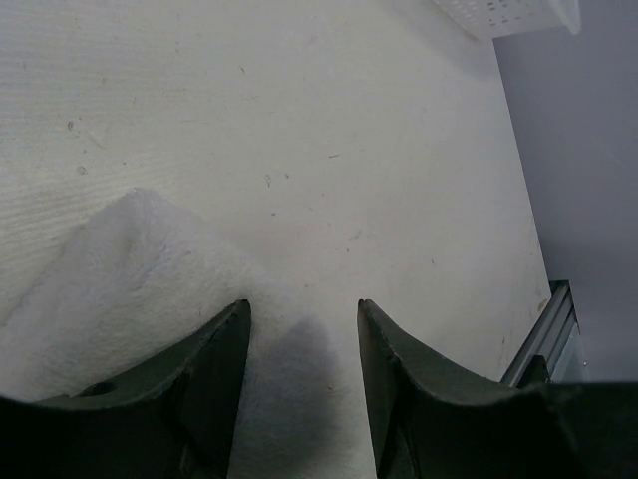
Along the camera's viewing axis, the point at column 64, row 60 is 16.1 cm out.
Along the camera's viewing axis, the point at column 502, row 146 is 50.8 cm out.
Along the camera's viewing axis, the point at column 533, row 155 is 59.7 cm out.
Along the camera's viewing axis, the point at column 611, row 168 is 54.1 cm out.
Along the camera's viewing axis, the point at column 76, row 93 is 16.2 cm out.
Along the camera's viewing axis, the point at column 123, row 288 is 15.7 cm out.
